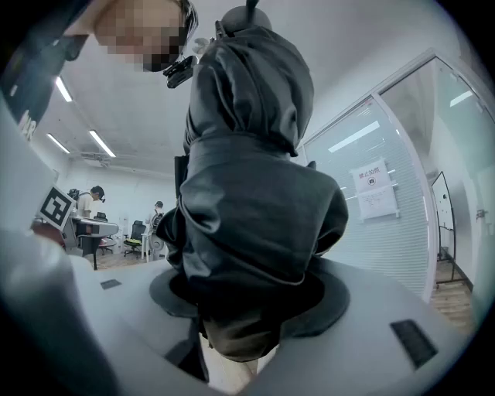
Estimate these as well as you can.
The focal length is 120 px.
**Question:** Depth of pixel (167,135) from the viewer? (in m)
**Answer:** 2.69m

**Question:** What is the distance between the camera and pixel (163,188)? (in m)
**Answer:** 3.39m

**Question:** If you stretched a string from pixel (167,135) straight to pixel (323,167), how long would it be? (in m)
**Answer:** 3.72m

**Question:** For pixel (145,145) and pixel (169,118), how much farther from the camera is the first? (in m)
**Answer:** 0.57m

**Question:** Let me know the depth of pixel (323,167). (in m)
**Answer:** 1.11m

